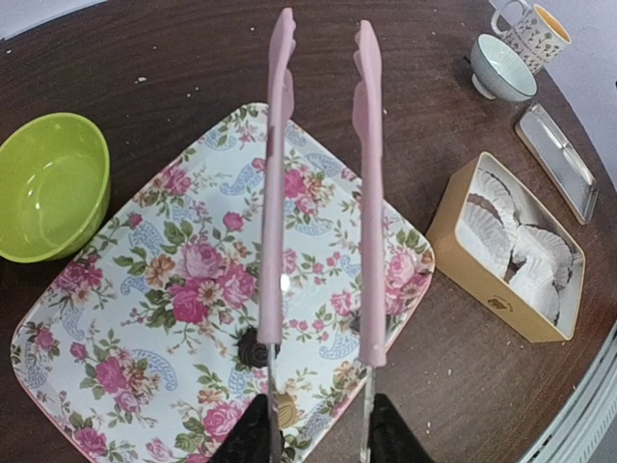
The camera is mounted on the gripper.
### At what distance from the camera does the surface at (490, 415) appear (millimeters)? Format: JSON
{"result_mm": 259}

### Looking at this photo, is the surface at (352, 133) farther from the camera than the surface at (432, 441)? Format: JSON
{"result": true}

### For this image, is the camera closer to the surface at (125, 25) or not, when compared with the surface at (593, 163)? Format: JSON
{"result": true}

